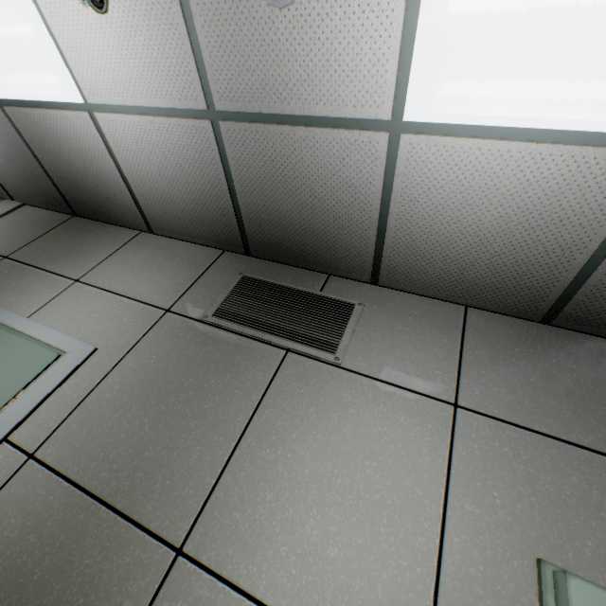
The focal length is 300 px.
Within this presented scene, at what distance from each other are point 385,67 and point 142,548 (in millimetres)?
2160

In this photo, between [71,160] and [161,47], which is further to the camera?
[71,160]

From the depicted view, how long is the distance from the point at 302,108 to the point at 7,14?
1.88m

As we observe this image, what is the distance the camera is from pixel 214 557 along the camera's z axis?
3.83 feet

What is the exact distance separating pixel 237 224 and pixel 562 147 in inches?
71.4

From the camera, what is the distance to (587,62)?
101 centimetres

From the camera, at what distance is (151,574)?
1.15 m

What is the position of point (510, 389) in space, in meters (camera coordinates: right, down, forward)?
(1.05, 0.44, 1.53)

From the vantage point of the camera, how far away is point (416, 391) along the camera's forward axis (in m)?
1.56

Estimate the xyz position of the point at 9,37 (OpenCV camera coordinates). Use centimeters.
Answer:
(-180, -163, 186)

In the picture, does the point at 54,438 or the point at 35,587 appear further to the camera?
the point at 54,438

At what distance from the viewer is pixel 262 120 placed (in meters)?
1.60

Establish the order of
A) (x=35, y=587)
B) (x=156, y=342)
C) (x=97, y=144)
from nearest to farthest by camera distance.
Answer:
1. (x=35, y=587)
2. (x=156, y=342)
3. (x=97, y=144)

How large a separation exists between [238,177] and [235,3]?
2.62 ft

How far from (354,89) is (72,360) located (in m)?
2.12

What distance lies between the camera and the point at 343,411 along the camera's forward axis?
1.52m

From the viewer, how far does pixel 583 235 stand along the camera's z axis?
1.37 m

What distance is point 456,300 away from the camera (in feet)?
6.23

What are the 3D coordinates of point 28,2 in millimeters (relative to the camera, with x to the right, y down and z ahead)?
(-1491, -1636, 1648)

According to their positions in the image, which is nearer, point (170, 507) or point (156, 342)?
point (170, 507)

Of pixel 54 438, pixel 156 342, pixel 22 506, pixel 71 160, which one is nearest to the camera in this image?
pixel 22 506

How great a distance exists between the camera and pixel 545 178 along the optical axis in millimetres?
1275

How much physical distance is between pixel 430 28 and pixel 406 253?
3.29 feet
